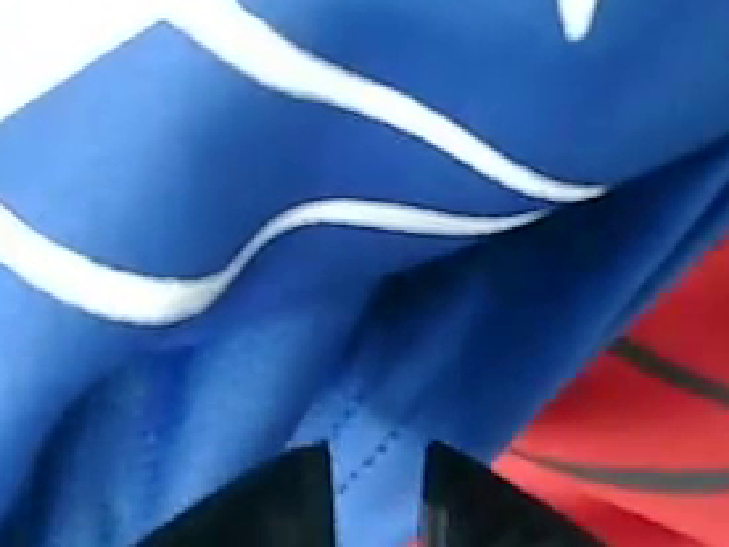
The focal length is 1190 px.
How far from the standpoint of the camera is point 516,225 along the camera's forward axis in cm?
12.2

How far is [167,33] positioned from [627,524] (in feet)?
0.297

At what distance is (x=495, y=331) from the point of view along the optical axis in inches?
4.94

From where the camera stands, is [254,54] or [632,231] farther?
[632,231]

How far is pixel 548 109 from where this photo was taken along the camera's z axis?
0.094 metres

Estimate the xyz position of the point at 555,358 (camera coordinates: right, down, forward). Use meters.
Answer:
(0.020, 0.009, 0.121)

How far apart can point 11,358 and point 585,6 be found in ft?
0.157

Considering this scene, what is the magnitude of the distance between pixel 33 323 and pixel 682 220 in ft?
0.189

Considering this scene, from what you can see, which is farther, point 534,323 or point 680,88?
point 534,323

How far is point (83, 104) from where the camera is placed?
7.8 centimetres

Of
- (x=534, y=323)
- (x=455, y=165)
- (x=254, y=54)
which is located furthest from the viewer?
(x=534, y=323)

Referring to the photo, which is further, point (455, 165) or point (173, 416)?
point (173, 416)

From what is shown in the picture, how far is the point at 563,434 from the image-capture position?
0.447ft

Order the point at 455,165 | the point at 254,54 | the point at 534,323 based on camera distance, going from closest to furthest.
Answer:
1. the point at 254,54
2. the point at 455,165
3. the point at 534,323

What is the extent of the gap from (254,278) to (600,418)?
0.048m

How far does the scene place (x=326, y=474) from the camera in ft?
0.417

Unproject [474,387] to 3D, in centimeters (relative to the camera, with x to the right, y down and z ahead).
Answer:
(1.2, 1.2, 12.8)

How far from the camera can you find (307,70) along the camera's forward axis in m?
0.080

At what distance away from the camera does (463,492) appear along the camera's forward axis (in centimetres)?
11.9

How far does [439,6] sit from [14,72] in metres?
0.029

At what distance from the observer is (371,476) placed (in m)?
0.139

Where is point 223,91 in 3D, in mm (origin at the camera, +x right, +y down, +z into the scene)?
(-9, -12, 78)
